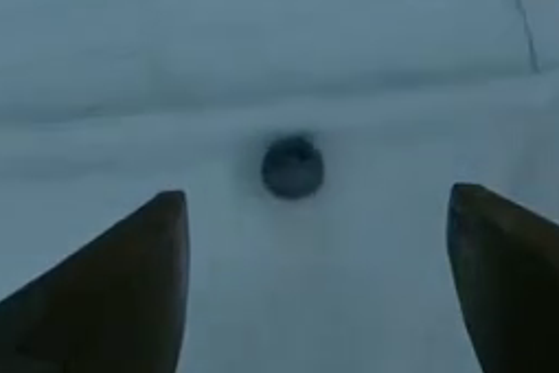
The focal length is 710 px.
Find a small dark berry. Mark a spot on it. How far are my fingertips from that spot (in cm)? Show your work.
Where the fingertips would meet: at (316, 219), depth ~ 11.0 cm
Small dark berry: at (292, 167), depth ~ 17.3 cm
Ahead = object depth - fingertip depth = 17.3 - 11.0 = 6.3 cm
Right of the fingertips ~ 0.0 cm
Down from the fingertips ~ -0.1 cm
Straight-line distance = sqrt(ahead**2 + right**2 + down**2) = sqrt(6.3**2 + 0.0**2 + (-0.1)**2) = 6.3 cm
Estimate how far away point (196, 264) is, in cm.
17.2
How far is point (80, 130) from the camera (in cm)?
17.5
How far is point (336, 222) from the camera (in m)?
0.174
